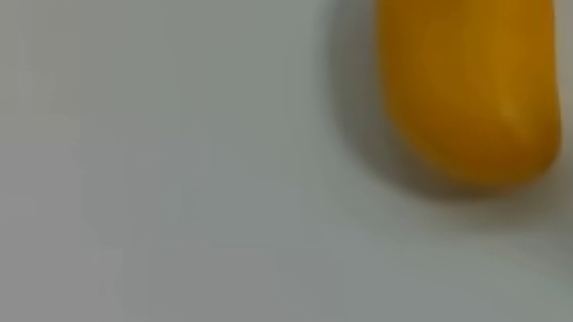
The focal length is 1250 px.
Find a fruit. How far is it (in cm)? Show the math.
Pixel: (464, 1)
Edge pixels: (378, 49), (553, 39)
Size in pixels = √((553 − 378)² + (49 − 39)²) = 175 px
Real size ≈ 6.5 cm
Distance = focal length × real size / size in pixels = 1250 × 6.5 / 175 = 46.4 cm
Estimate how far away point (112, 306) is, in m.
0.445
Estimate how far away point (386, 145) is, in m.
0.481
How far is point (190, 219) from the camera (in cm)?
46.6
